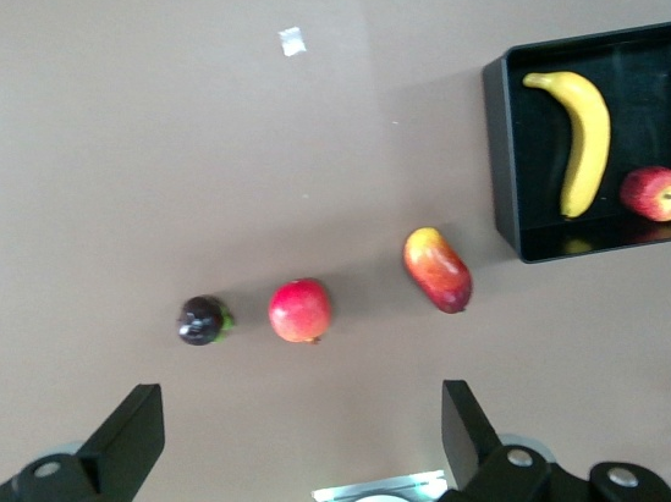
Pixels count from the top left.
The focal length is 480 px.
sideways offset the oval fruit at x=433, y=263 vs gripper
Give it in cm.
Right: 13.2cm.
How far in the gripper's pointing direction does the oval fruit at x=433, y=263 lie beyond the fingertips? Give it in cm.
42.7cm.
